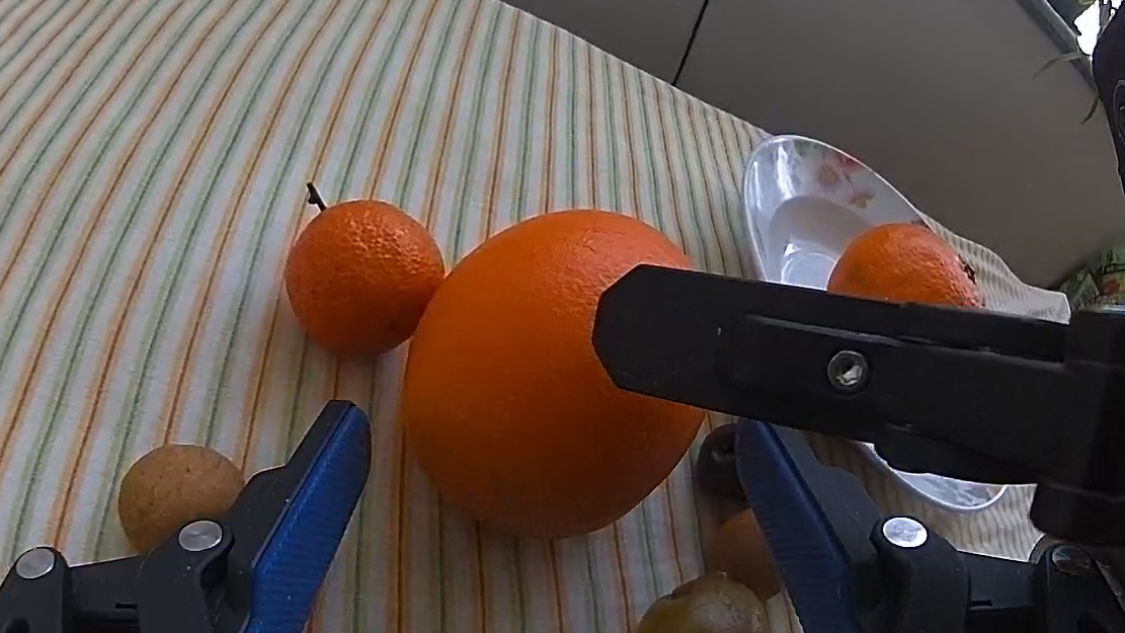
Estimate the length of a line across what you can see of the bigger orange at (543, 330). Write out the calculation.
Real size: about 6.3 cm
Opposite edges: (534, 218), (562, 535)
Size in pixels = sqrt((562 - 534)^2 + (535 - 218)^2) = 318 px
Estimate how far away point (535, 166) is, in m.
0.212
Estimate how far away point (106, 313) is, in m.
0.115
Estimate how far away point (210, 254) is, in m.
0.138
